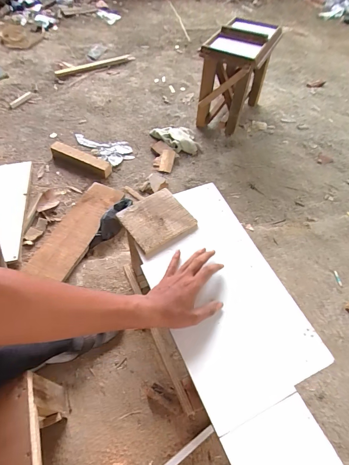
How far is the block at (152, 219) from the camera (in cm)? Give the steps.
Edges: (131, 237), (183, 206)
Real size ≈ 12.4 cm
Size in the image = √((183 - 131)² + (237 - 206)²) = 61 px
Focal length ≈ 290 px
Distance = focal length × real size / size in the image = 290 × 12.4 / 61 = 59.0 cm
